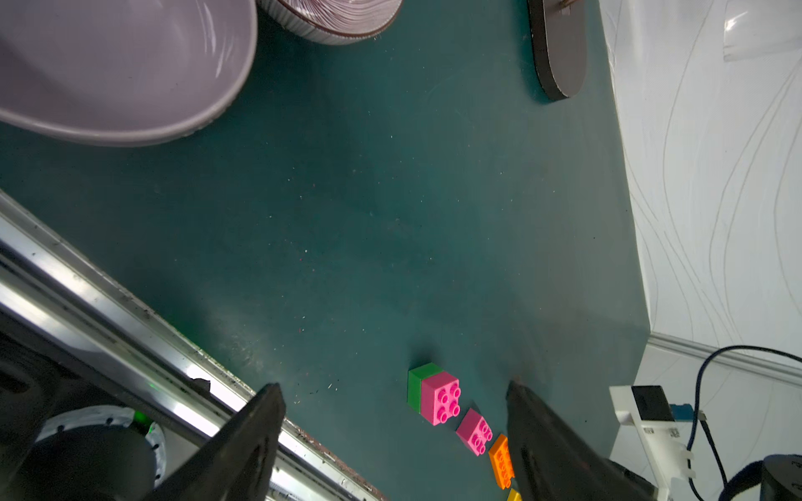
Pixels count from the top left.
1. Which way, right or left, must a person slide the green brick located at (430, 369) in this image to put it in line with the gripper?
Left
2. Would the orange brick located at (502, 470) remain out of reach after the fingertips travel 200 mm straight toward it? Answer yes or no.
Yes
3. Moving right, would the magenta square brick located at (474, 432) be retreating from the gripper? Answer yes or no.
Yes
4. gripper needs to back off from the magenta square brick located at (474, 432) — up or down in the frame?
Up
